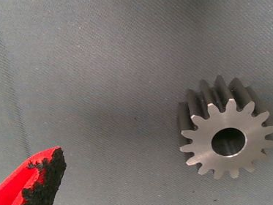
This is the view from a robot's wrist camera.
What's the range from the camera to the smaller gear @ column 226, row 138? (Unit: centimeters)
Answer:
12.8 cm.
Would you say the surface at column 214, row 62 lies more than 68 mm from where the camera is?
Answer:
Yes.
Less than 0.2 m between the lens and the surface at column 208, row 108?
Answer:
Yes.
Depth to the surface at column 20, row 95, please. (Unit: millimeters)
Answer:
144 mm.
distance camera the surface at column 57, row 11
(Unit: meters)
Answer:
0.124 m.
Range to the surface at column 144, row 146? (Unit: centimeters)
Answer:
15.4 cm.
